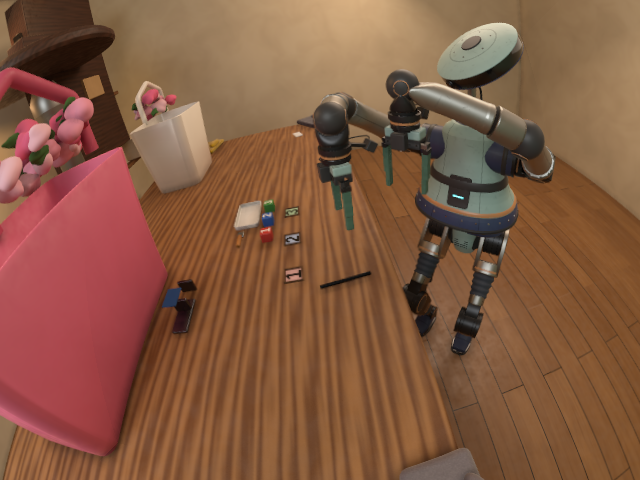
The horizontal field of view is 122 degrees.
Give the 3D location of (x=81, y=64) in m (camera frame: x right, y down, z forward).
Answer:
(-1.968, -1.448, 1.611)

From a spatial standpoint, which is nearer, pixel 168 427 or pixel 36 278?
pixel 36 278

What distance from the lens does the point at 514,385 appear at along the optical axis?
1.189 meters

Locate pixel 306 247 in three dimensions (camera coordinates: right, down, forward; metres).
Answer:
(-0.045, 0.025, 0.992)

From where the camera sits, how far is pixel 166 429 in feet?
1.764

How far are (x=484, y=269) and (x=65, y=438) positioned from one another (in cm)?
140.5

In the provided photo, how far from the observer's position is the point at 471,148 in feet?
2.524

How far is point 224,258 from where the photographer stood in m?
1.017

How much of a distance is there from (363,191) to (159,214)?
2.008 meters

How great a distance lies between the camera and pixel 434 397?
53.1cm

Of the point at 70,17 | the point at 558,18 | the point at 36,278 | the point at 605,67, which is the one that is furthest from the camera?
the point at 558,18

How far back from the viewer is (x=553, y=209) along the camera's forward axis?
2.209 m

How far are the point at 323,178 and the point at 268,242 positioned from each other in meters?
0.497

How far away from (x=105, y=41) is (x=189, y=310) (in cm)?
195.3

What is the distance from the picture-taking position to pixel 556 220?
6.847 ft

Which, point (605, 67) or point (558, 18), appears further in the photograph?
point (558, 18)

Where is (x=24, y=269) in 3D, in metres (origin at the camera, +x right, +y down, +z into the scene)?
(-0.543, 0.054, 0.357)

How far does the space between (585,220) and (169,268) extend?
125.57 inches

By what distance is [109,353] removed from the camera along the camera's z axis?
1.898ft

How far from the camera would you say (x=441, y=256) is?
3.986 feet

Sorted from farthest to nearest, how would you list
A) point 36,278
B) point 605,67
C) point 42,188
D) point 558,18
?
point 558,18
point 605,67
point 42,188
point 36,278

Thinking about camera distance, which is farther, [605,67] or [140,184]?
[140,184]

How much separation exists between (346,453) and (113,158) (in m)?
0.927
